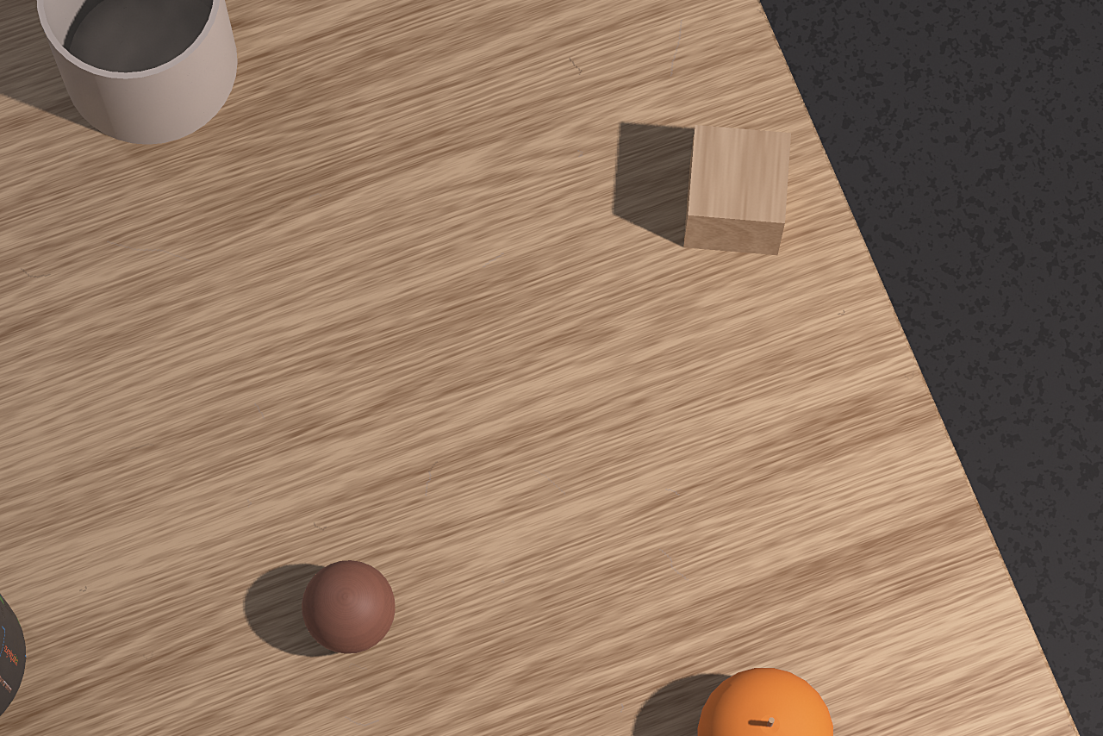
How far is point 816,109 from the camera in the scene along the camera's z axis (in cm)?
226.2

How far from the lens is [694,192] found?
4.611ft

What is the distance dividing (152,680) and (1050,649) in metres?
0.93

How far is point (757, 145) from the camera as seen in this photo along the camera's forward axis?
141.2 cm

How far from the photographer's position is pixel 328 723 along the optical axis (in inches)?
54.20

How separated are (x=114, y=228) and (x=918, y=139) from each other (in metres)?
0.95

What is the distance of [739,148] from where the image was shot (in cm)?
141.2

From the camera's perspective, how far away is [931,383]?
7.217 ft

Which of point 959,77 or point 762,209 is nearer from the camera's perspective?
point 762,209

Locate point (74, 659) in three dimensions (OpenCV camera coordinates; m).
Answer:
(-0.219, 0.134, 1.385)

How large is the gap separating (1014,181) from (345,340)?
93.6 cm

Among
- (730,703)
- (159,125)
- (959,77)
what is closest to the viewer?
(730,703)

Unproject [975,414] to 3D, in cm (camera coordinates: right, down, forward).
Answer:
(30.8, 3.4, 219.3)

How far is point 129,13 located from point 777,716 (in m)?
0.47

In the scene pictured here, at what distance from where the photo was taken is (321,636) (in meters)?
1.36

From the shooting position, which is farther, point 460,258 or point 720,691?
point 460,258

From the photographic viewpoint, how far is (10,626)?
134.2 centimetres

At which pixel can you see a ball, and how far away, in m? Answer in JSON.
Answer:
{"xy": [348, 607], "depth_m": 1.350}
